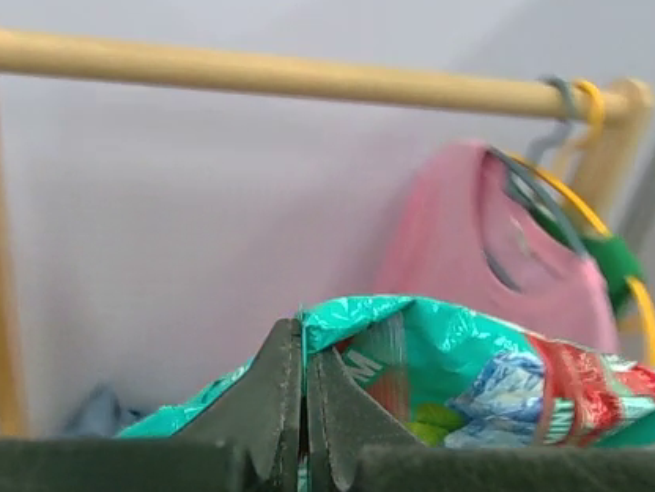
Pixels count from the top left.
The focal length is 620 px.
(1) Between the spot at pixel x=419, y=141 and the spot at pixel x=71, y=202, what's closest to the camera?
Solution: the spot at pixel x=71, y=202
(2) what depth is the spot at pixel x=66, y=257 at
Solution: 0.644 metres
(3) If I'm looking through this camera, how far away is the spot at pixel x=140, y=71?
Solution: 0.398 metres
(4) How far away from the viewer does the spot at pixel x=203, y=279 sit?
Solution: 0.724 metres
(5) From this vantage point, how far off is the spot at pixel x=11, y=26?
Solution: 0.524 metres
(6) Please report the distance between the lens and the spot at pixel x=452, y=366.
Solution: 0.149 metres
